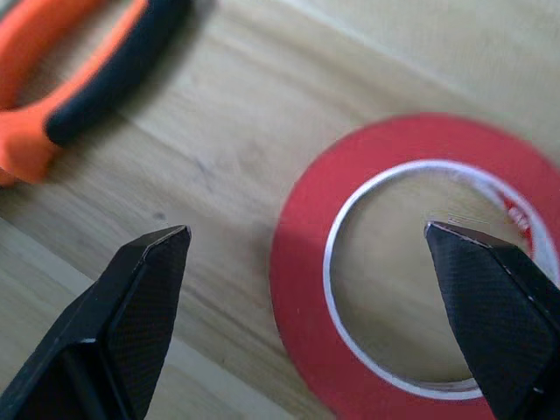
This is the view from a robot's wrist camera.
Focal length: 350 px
How far apart are pixel (185, 75) and pixel (103, 170) in real space, point to point?
Answer:
approx. 4.7 centimetres
I'd like the distance from the camera to pixel (362, 44).
Answer:
approx. 13.4 centimetres
From this vantage point, how far off is pixel (526, 211)?
Answer:
approx. 11.3 centimetres
Where along the depth axis is pixel (103, 170), counting from the camera?
Answer:
approx. 12.7 centimetres
